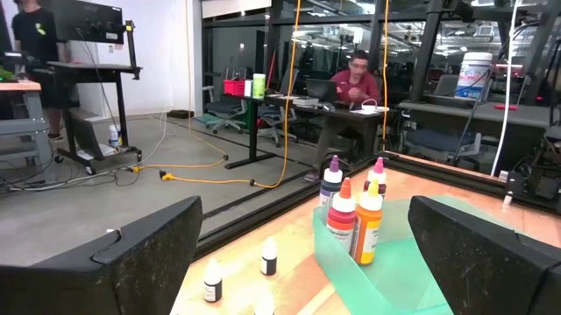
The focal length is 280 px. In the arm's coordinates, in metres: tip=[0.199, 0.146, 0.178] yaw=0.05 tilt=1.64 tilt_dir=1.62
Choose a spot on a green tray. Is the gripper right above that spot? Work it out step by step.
Green tray: at (390, 287)
Going straight down, the gripper lands: below the image
Gap right in the image ≈ 0.134 m
Gap up in the image ≈ 0.182 m
Image right, in the arm's axes = (cos(yaw), sin(yaw)) = (cos(0.05), sin(0.05)) = (0.999, 0.050)
Image up, in the arm's axes = (-sin(yaw), cos(yaw)) = (-0.050, 0.999)
Move = gap right × image right + gap up × image up = 0.134 × (0.999, 0.050) + 0.182 × (-0.050, 0.999) = (0.125, 0.189) m
New position = tip + move = (0.199, 0.146) + (0.125, 0.189) = (0.324, 0.335) m
Distance to move = √(0.125² + 0.189²) = 0.227 m
Lined up (within 0.02 m)? 0.227 ≥ 0.02, so no
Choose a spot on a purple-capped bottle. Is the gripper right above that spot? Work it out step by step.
Purple-capped bottle: at (331, 180)
Going straight down, the gripper lands: below the image
Gap right in the image ≈ 0.074 m
Gap up in the image ≈ 0.318 m
Image right, in the arm's axes = (cos(yaw), sin(yaw)) = (cos(0.05), sin(0.05)) = (0.999, 0.050)
Image up, in the arm's axes = (-sin(yaw), cos(yaw)) = (-0.050, 0.999)
Move = gap right × image right + gap up × image up = 0.074 × (0.999, 0.050) + 0.318 × (-0.050, 0.999) = (0.058, 0.321) m
New position = tip + move = (0.199, 0.146) + (0.058, 0.321) = (0.257, 0.467) m
Distance to move = √(0.058² + 0.321²) = 0.326 m
Lined up (within 0.02 m)? 0.326 ≥ 0.02, so no
